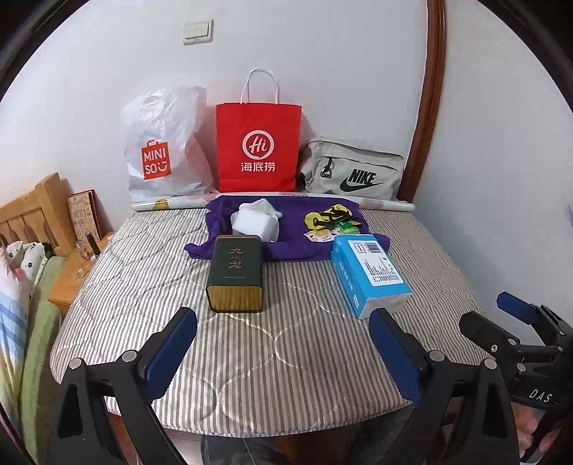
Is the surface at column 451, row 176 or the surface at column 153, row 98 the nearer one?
surface at column 153, row 98
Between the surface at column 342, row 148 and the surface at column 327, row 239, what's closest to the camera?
surface at column 327, row 239
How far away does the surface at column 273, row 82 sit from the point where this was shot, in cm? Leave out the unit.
51.7
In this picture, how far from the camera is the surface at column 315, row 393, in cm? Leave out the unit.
23.1
